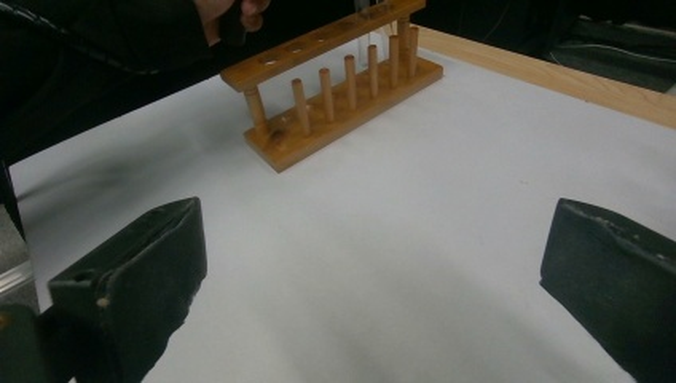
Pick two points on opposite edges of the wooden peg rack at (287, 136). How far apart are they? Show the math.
Real size ≈ 19.6 cm
Edges: (253, 119), (416, 50)
Apparent size = √((416 - 253)² + (119 - 50)²) = 177 px
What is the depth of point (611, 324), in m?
0.071
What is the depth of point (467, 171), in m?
0.309
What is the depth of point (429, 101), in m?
0.391
